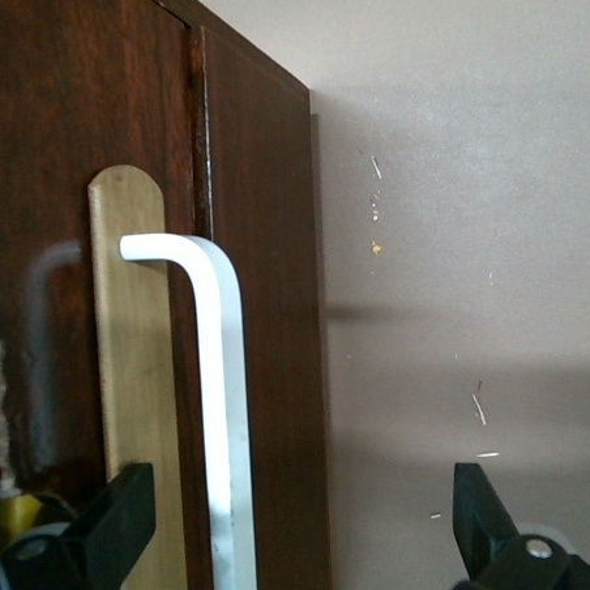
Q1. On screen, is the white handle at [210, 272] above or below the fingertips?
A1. above

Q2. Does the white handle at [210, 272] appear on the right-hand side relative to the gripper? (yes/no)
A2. no

